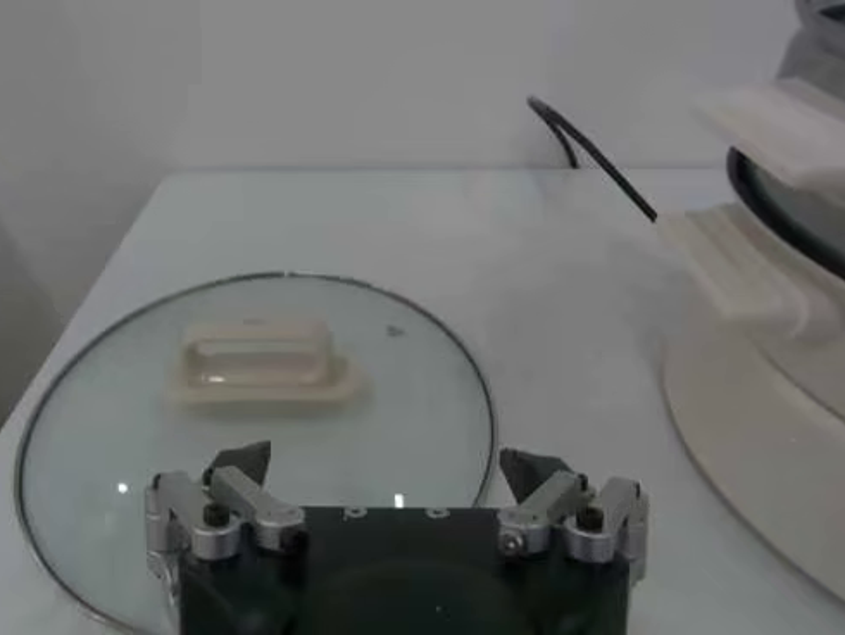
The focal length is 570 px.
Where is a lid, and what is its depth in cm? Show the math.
Position in the image: (390, 449)
Endpoints: (23, 522), (460, 343)
Size in pixels = sqrt((460 - 23)^2 + (522 - 343)^2) = 472 px
Actual size: about 27.3 cm
Distance = focal length * actual size / size in pixels = 570 * 27.3 / 472 = 33.0 cm
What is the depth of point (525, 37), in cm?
53.4
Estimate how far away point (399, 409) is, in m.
0.341
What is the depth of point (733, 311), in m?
0.215
